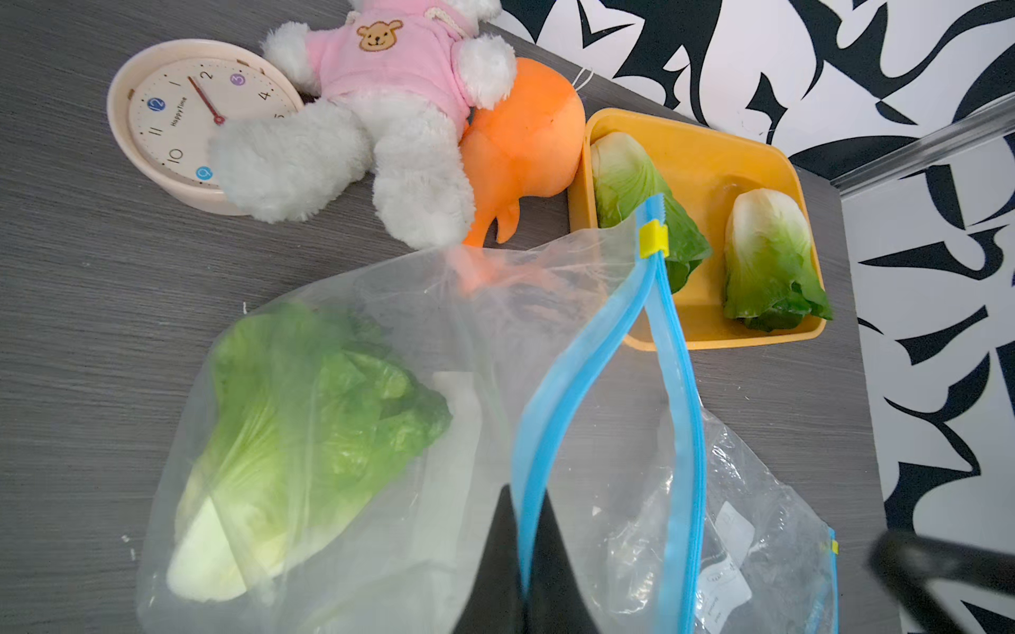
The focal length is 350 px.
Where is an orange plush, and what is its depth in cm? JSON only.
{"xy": [519, 146], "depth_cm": 31.1}
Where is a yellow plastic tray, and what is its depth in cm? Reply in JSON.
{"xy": [713, 166], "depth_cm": 48.6}
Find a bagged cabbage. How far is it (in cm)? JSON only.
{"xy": [773, 285], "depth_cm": 40.4}
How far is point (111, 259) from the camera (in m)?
0.26
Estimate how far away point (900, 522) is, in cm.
56.5
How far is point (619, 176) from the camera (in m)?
0.34
